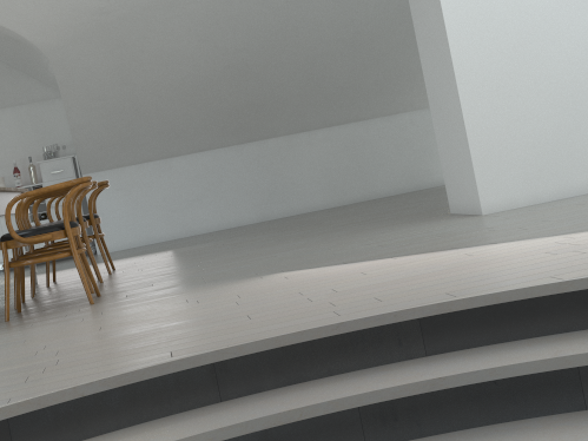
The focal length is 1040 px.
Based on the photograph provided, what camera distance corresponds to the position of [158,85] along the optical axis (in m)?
10.6

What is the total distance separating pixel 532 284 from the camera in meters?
3.64

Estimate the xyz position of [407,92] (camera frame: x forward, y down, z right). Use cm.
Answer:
(1175, -144, 127)

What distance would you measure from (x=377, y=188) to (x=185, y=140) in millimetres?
2277

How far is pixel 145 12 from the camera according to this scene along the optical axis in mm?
9774

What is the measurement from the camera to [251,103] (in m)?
11.2

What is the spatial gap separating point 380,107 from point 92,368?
8.58 m

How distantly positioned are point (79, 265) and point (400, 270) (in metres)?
2.09

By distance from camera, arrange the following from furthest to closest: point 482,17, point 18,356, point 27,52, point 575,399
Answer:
point 27,52 → point 482,17 → point 18,356 → point 575,399

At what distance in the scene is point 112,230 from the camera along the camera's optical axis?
38.0 feet

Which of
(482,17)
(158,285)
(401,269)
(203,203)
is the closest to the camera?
(401,269)

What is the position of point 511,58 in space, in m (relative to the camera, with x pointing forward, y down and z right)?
(6.92, -1.07, 1.43)

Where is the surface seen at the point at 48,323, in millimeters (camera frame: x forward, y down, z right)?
(5374, 532, -1267)

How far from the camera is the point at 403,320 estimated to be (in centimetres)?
363

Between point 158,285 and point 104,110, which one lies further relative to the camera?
point 104,110

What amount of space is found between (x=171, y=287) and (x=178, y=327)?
182 cm

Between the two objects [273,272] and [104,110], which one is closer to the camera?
[273,272]

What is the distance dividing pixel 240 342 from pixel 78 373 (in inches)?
22.5

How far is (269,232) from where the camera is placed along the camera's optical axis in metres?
9.51

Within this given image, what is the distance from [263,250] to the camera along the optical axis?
7.53 m

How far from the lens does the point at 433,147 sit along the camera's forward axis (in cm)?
1211

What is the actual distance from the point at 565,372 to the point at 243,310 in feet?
5.08

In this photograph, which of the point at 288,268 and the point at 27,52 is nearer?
the point at 288,268
